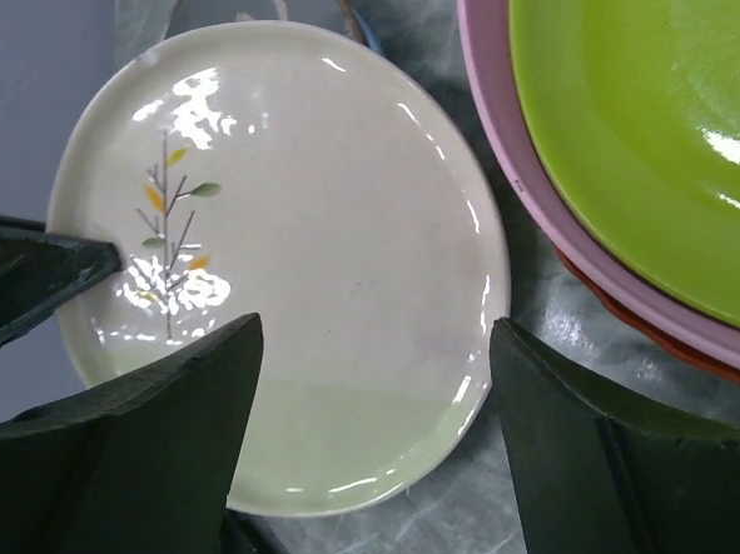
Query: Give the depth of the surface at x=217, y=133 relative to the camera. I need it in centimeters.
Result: About 21.0 centimeters
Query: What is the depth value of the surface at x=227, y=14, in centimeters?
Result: About 27.1 centimeters
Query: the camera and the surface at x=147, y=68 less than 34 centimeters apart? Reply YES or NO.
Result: YES
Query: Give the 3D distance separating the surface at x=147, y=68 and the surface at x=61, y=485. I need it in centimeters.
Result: About 19.2 centimeters
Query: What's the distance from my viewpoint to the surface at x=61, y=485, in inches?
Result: About 2.5 inches
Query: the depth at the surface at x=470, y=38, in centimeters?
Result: About 13.9 centimeters
